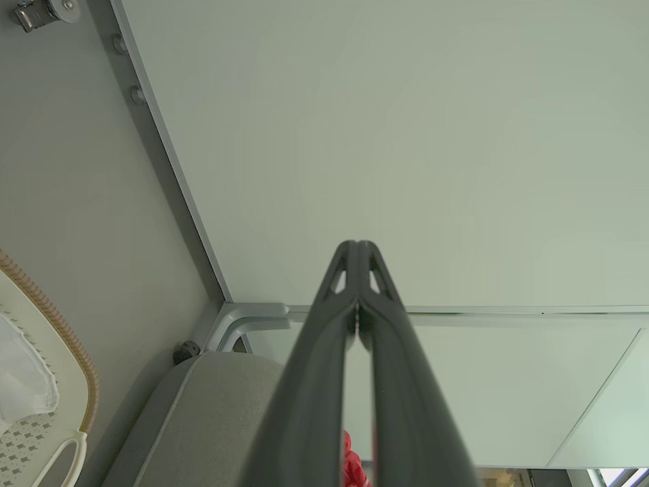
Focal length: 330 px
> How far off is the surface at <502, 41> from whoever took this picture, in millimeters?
488 millimeters
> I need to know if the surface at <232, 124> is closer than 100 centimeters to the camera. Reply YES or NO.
YES
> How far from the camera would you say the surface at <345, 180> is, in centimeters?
68.6 centimeters
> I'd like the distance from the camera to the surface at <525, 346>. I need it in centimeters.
90.0 centimeters
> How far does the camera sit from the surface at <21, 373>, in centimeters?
40.9 centimeters
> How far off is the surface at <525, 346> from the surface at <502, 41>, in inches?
31.4 inches
